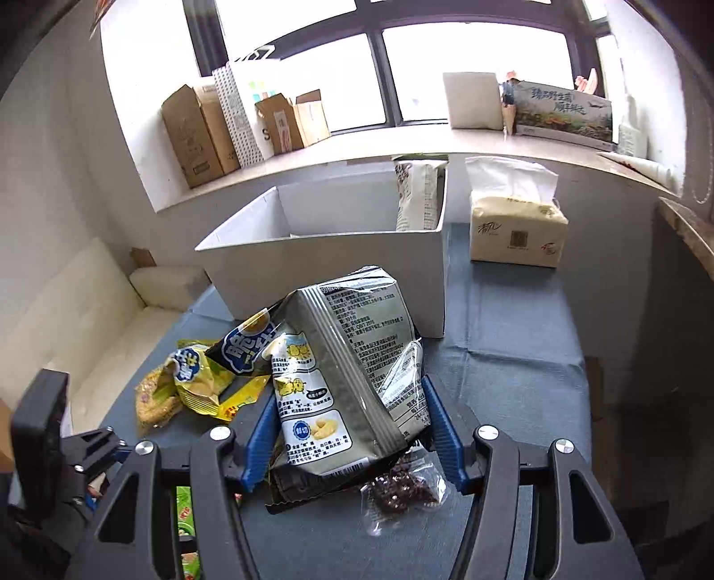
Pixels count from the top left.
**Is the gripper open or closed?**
The gripper is partly open, with its fingers around a silver snack bag.

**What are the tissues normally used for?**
Wiping hands, faces or spills

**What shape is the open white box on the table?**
It is rectangular.

**Which of the dried fruit packet near 404,488 and the white box near 330,258 is the camera farther from? Use a full sentence.**
Comparing the white box near 330,258 and the dried fruit packet near 404,488, the more distant object is the white box.

**Estimate depth: the spot at 575,414. Use a full sentence.**
The distance between the lens and the spot at 575,414 is 167 mm.

**in the picture how much farther away the tissue pack near 517,227 is than the silver chip bag near 338,370
Use a full sentence.**
In this image, the tissue pack near 517,227 is behind the silver chip bag near 338,370 by roughly 189 mm.

**Depth comparison between the spot at 414,359 and the spot at 516,293: which is farther? Use a full sentence.**
Depth comparison of the spot at 414,359 and the spot at 516,293: the farther is the spot at 516,293.

